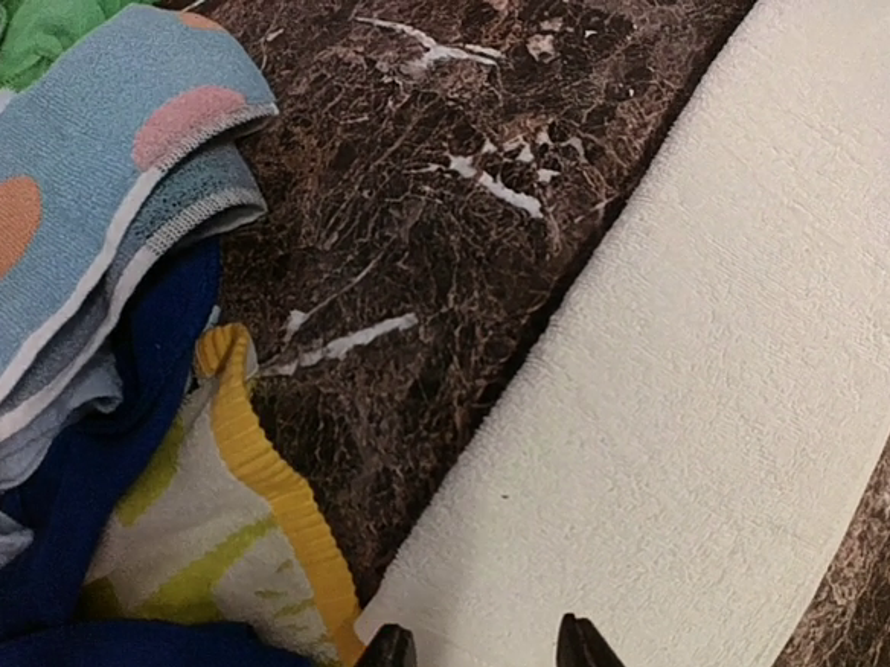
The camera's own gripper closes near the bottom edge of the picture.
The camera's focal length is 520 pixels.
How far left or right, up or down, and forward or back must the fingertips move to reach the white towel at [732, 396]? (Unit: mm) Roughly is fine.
right: 79mm; up: 16mm; forward: 74mm

